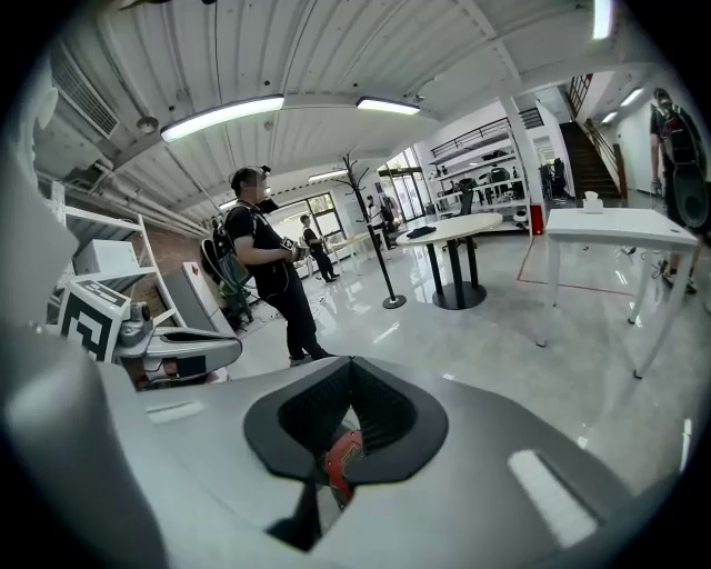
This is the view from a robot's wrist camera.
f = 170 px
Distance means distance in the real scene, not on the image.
Question: Any idea how far pixel (x=229, y=173) is from pixel (x=404, y=130)?
Answer: 12.6 ft

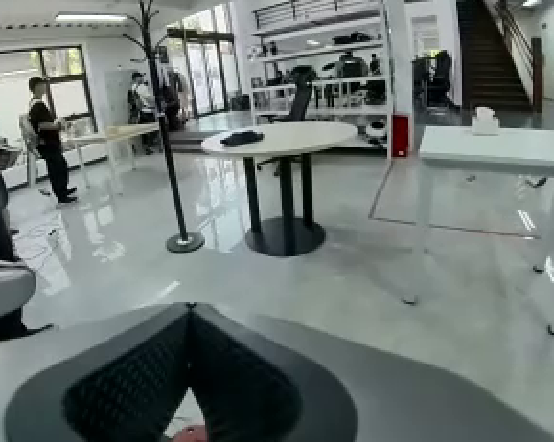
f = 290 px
Question: Any idea how far pixel (x=94, y=207) is from pixel (x=392, y=50)?
Answer: 13.4 ft

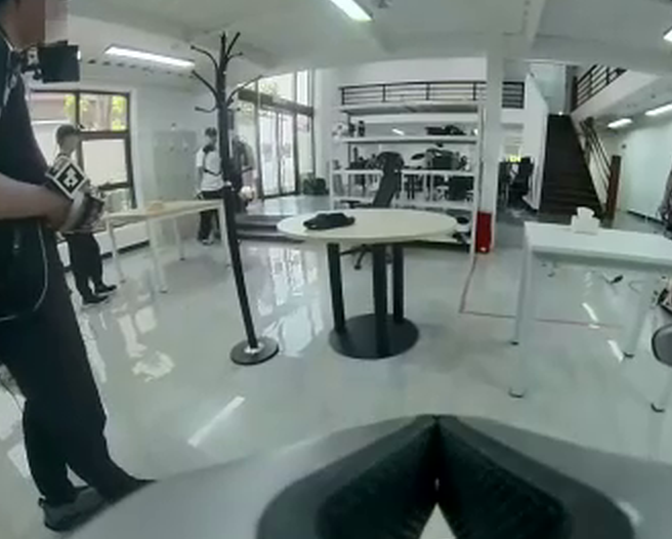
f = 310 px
Question: Any idea how far pixel (x=482, y=56) is from pixel (x=451, y=15)?
Answer: 2.4 ft

